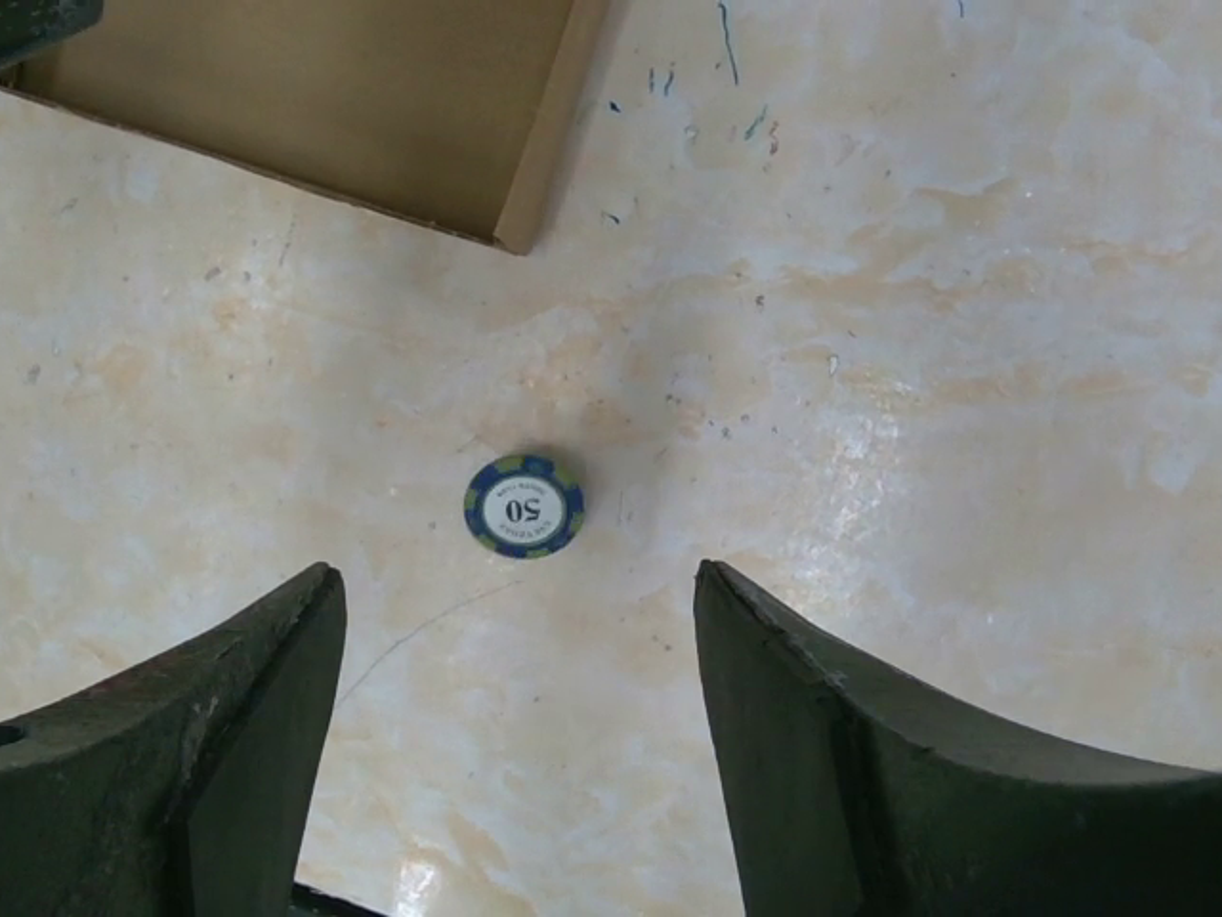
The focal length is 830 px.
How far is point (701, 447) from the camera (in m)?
0.271
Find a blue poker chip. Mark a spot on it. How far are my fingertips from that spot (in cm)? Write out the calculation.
Where the fingertips would meet: at (518, 578), depth ~ 14.9 cm
Blue poker chip: at (526, 497), depth ~ 27.8 cm
Forward = object depth - fingertip depth = 27.8 - 14.9 = 12.9 cm
Right of the fingertips ~ -0.1 cm
Down from the fingertips ~ -0.9 cm
Total distance = sqrt(forward**2 + right**2 + down**2) = sqrt(12.9**2 + (-0.1)**2 + (-0.9)**2) = 12.9 cm
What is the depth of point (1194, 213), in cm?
23.7
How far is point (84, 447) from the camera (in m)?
0.310
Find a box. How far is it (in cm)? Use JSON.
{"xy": [390, 104], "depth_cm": 27.0}
